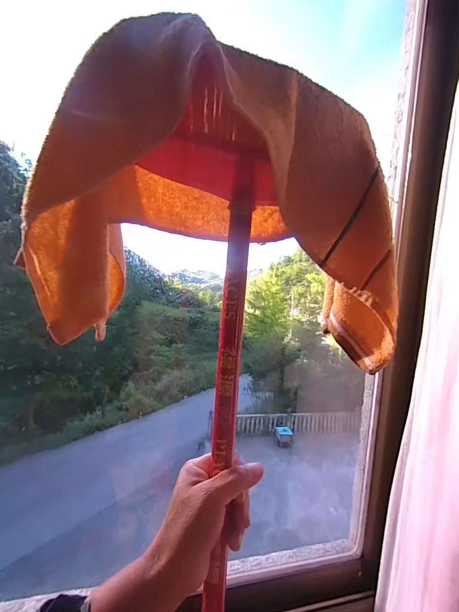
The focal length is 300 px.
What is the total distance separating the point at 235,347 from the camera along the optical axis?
27.6 cm

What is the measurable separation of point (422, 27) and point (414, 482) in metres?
0.750

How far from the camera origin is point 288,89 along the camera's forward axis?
0.272 metres

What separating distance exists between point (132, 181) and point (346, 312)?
0.268 meters

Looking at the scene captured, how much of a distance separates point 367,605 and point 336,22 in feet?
4.249

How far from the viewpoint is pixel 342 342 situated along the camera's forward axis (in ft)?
1.087

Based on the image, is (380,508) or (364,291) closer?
(364,291)

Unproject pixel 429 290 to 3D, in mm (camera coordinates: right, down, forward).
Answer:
(319, -24, 471)

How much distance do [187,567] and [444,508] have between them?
1.185ft

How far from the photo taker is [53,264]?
0.221m

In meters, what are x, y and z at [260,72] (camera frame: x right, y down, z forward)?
(0.029, -0.212, 0.271)

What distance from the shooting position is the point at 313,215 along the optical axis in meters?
0.303

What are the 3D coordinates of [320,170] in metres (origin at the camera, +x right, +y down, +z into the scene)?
(0.090, -0.134, 0.294)

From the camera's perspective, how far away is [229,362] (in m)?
0.274

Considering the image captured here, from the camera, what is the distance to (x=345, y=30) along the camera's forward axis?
76.3 centimetres

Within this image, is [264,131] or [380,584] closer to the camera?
[264,131]

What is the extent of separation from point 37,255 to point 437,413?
20.35 inches

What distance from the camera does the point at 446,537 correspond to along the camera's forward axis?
0.381 meters

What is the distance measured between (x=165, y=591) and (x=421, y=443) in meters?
0.398

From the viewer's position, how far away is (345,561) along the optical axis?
0.563 metres

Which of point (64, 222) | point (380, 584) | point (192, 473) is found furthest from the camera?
point (380, 584)

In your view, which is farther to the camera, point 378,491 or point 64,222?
point 378,491

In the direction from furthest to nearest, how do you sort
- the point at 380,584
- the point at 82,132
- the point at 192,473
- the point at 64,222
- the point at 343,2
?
the point at 343,2 > the point at 380,584 > the point at 192,473 > the point at 64,222 > the point at 82,132
